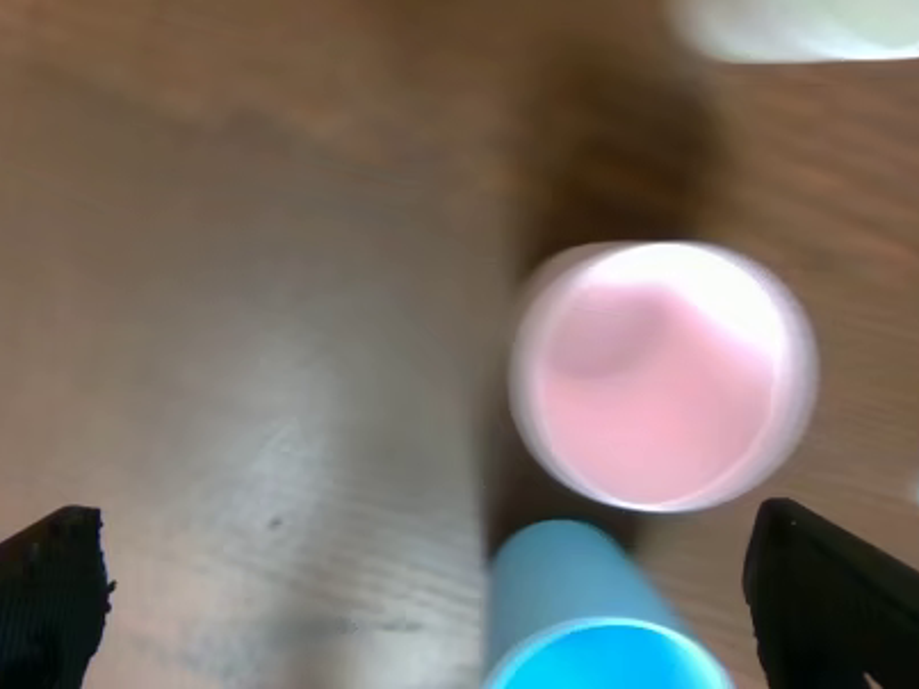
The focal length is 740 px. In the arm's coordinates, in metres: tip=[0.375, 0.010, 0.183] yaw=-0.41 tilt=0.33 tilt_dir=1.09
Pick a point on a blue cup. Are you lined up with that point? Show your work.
Blue cup: at (584, 601)
Where the gripper would land: (397, 301)
Offset right in the image ≈ 0.059 m
Offset up in the image ≈ -0.082 m
Image right, in the arm's axes = (cos(yaw), sin(yaw)) = (cos(-0.41), sin(-0.41)) = (0.917, -0.399)
Image up, in the arm's axes = (-sin(yaw), cos(yaw)) = (0.399, 0.917)
Move = offset right × image right + offset up × image up = 0.059 × (0.917, -0.399) + (-0.082) × (0.399, 0.917) = (0.021, -0.099) m
Target = tip + move = (0.375, 0.010) + (0.021, -0.099) = (0.396, -0.089) m
Length of the move = √(0.021² + (-0.099)²) = 0.101 m
Lined up (within 0.02 m)? 0.101 ≥ 0.02, so no
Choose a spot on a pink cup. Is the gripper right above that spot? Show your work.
Pink cup: at (667, 350)
Where the gripper would land: (397, 301)
Offset right in the image ≈ 0.097 m
Offset up in the image ≈ -0.013 m
Image right, in the arm's axes = (cos(yaw), sin(yaw)) = (cos(-0.41), sin(-0.41)) = (0.917, -0.399)
Image up, in the arm's axes = (-sin(yaw), cos(yaw)) = (0.399, 0.917)
Move = offset right × image right + offset up × image up = 0.097 × (0.917, -0.399) + (-0.013) × (0.399, 0.917) = (0.084, -0.051) m
Target = tip + move = (0.375, 0.010) + (0.084, -0.051) = (0.459, -0.041) m
Length of the move = √(0.084² + (-0.051)²) = 0.098 m
Lined up (within 0.02 m)? 0.098 ≥ 0.02, so no
